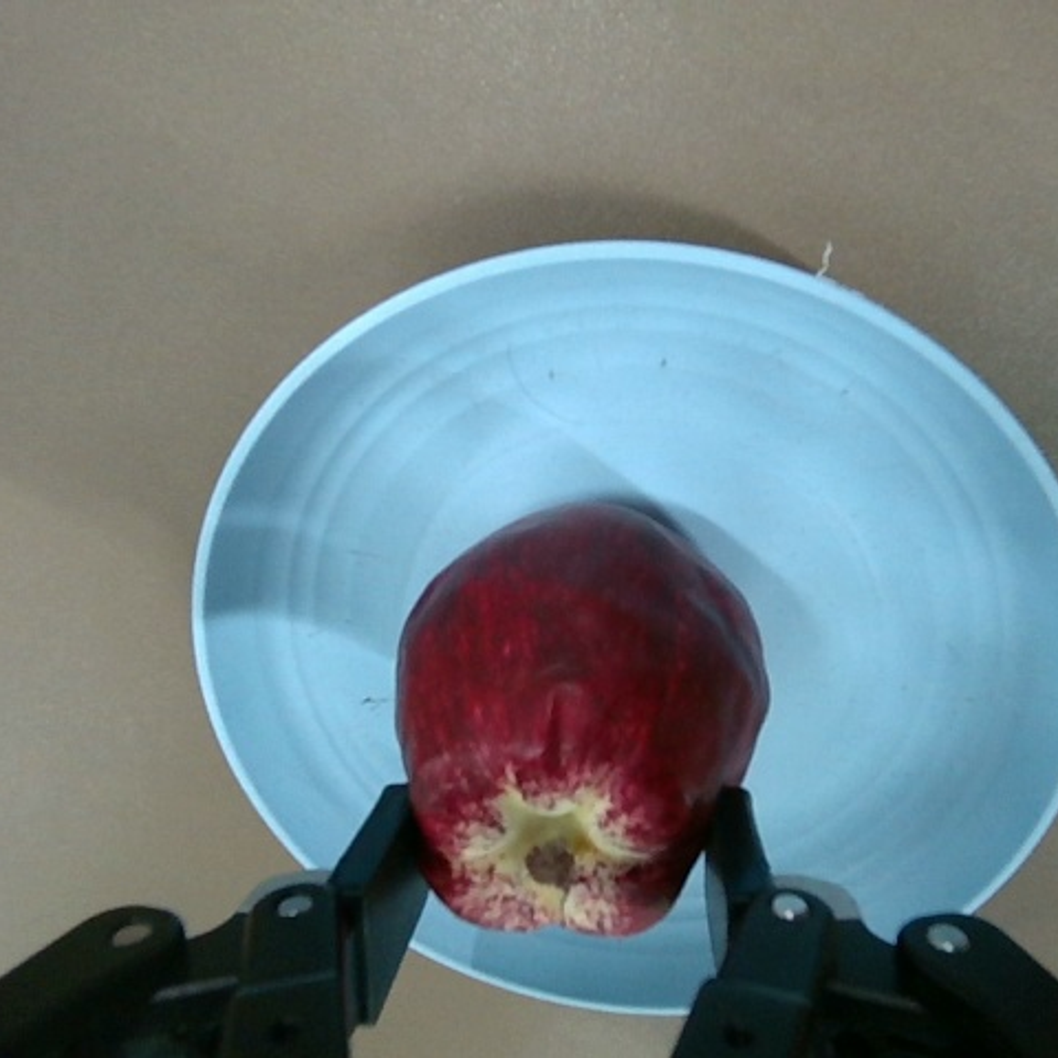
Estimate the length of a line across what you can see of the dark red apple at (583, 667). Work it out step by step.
Physical size: about 7.8 cm
Opposite edges: (583, 503), (583, 931)
Size in pixels = 931 - 503 = 428 px
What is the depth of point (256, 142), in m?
0.172
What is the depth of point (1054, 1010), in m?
0.093
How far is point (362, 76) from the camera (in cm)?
16.5
